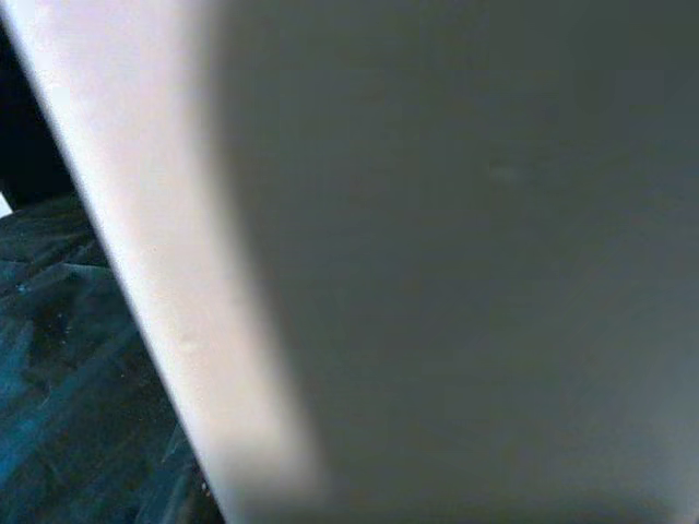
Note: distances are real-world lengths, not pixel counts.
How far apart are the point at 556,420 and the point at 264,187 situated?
0.070m

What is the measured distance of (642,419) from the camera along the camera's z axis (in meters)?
0.080

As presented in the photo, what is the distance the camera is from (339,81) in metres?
0.066

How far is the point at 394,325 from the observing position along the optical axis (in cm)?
8.3

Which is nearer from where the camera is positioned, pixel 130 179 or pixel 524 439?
pixel 130 179

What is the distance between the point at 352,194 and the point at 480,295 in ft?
0.088

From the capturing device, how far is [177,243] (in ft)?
0.228

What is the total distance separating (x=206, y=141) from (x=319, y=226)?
0.89 inches

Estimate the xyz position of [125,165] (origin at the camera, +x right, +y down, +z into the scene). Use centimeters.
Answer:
(-3.1, -1.3, 6.1)

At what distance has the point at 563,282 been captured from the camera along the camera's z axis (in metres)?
0.070

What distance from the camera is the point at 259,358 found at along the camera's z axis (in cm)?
8.5

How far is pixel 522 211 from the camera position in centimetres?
6.3

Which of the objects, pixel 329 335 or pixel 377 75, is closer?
pixel 377 75

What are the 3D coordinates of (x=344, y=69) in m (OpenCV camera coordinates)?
(-0.001, -0.027, 0.063)

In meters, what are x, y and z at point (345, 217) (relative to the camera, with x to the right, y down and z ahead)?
(-0.001, -0.007, 0.075)

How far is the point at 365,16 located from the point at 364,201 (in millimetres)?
33

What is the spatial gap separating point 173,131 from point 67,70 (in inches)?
0.55

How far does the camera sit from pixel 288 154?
0.234 feet

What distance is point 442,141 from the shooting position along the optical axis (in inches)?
2.64

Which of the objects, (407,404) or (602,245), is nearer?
(602,245)
